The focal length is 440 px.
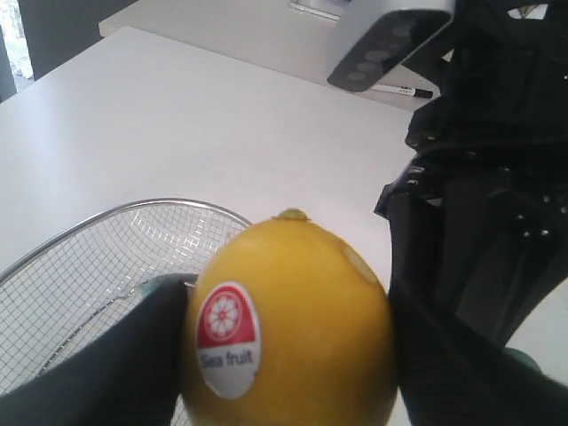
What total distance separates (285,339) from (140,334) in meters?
0.030

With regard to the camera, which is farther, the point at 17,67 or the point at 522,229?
the point at 17,67

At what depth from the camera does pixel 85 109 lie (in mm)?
615

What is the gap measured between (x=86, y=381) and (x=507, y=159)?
5.49 inches

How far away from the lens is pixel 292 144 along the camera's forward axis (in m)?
0.628

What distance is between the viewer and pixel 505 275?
14.4cm

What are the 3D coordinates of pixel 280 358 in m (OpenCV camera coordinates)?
(0.000, 0.035, 0.093)

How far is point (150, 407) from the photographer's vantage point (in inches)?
3.42

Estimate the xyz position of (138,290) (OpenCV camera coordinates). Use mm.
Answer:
(-131, 88, 396)

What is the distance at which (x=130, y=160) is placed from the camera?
1.799 feet

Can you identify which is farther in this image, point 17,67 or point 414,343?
point 17,67

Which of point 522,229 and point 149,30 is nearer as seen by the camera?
point 522,229

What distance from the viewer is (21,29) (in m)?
1.224

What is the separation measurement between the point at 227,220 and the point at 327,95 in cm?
41.1

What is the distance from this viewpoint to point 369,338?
99 millimetres

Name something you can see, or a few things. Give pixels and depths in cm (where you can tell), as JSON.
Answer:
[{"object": "lemon", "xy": [303, 327], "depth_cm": 9.4}, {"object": "wire mesh basket", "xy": [89, 257]}]

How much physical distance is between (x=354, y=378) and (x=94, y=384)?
0.174 feet

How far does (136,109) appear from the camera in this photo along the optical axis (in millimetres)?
633
